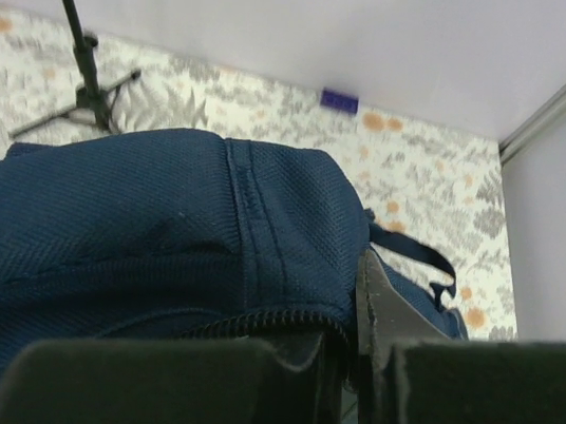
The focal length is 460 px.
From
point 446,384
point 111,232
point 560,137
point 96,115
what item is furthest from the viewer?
point 560,137

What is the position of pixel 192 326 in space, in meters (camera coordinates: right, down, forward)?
(-0.021, 0.027, 0.112)

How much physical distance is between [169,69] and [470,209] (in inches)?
21.15

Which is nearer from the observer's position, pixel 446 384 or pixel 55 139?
pixel 446 384

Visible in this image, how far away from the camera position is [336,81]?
2.469 ft

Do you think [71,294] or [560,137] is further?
[560,137]

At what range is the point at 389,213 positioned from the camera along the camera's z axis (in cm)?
70.4

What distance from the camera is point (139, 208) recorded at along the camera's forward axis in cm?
11.3

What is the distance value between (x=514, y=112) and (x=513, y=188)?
0.139 metres

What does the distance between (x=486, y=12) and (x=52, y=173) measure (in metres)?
0.621

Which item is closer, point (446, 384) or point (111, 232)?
point (446, 384)

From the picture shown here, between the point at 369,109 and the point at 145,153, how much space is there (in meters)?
0.706

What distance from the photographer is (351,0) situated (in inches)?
23.81

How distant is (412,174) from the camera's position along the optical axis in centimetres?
74.5

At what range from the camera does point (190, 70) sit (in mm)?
747

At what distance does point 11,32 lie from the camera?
713 mm

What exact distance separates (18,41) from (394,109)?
58.1cm

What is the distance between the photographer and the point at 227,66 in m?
0.763

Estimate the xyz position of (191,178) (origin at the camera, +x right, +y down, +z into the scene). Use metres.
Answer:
(-0.022, -0.008, 0.119)

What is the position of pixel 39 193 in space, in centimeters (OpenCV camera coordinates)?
(-5.8, -0.5, 11.9)

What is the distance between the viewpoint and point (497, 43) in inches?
24.42

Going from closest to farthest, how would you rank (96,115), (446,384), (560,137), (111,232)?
(446,384) < (111,232) < (96,115) < (560,137)

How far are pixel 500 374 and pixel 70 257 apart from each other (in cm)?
10.0
